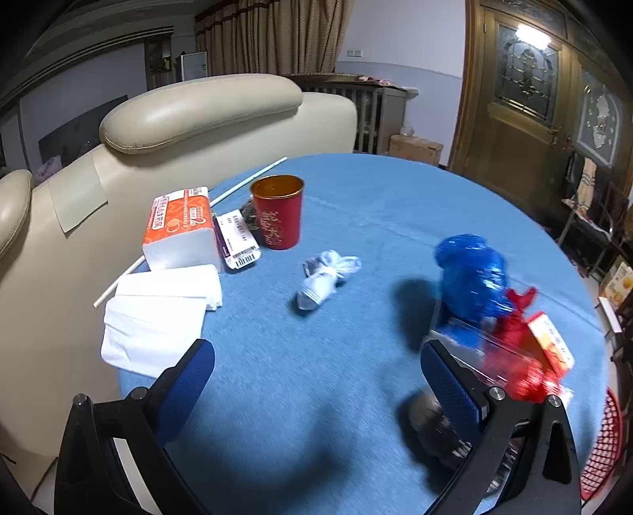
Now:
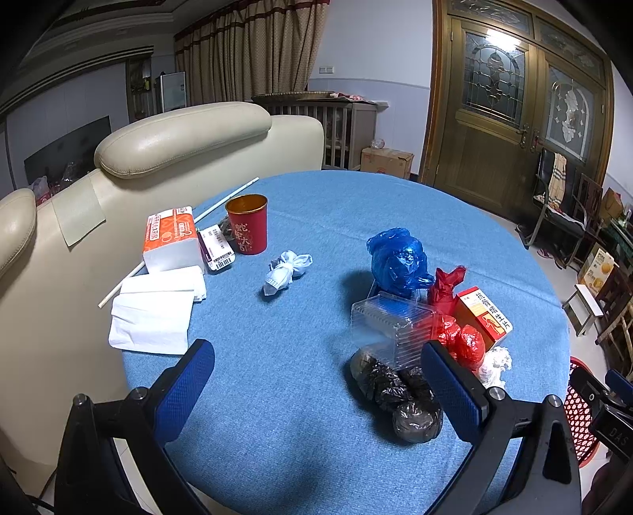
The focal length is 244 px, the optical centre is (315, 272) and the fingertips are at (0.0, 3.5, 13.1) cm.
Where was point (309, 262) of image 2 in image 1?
[356, 266]
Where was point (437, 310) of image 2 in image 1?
[508, 341]
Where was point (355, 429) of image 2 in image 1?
[406, 483]
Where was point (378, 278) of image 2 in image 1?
[453, 301]
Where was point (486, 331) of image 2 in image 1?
[551, 367]
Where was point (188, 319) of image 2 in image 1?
[198, 334]
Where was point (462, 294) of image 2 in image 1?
[530, 320]
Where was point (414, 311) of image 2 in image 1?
[486, 343]
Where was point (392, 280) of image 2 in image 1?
[473, 307]
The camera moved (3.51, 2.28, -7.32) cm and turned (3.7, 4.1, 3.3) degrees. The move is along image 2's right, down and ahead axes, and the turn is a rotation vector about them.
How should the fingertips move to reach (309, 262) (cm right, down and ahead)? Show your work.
Match in image 1: (356, 266)
Lens distortion: small
Without the rotation = (356, 266) rotated by (-3.7, -4.1, -3.3) degrees = (338, 280)
Parallax in x = 338 - 309 = 29 px
Pixels from centre = 338 - 315 = 23 px
Depth = (focal length × move right - pixels from centre × move ahead) / parallax = (244 × 3.51 - 23 × (-7.32)) / 29 = (856.44 - (-168.36)) / 29 = 1024.8 / 29 = 35.3 cm
Right of the camera = (x - centre x) × depth / focal length = (309 - 315) × 35.3 / 244 = -0.9 cm
Down from the camera = (y - centre y) × depth / focal length = (262 - 272) × 35.3 / 244 = -1.4 cm
From the fingertips = (right, down, depth) - fingertips = (-0.9, -1.4, 35.3) - (0.0, 3.5, 13.1) = (-0.9, -4.9, 22.2) cm
Between the fingers? no
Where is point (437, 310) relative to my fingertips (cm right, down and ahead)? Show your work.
Match in image 1: (508, 341)
Lens distortion: too large to triangulate
Estimated depth ≈ 25.6 cm
Right of the camera ≈ 14.3 cm
Down from the camera ≈ 4.5 cm
From the fingertips = (right, down, depth) - fingertips = (14.3, 4.5, 25.6) - (0.0, 3.5, 13.1) = (14.3, 1.0, 12.5) cm
Between the fingers? no
